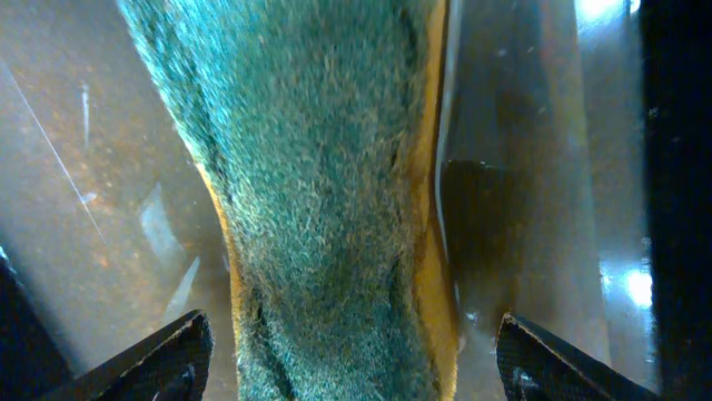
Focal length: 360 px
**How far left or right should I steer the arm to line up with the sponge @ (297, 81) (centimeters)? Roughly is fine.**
Left 1 centimetre

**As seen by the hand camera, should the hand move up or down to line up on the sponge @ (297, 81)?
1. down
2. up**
2

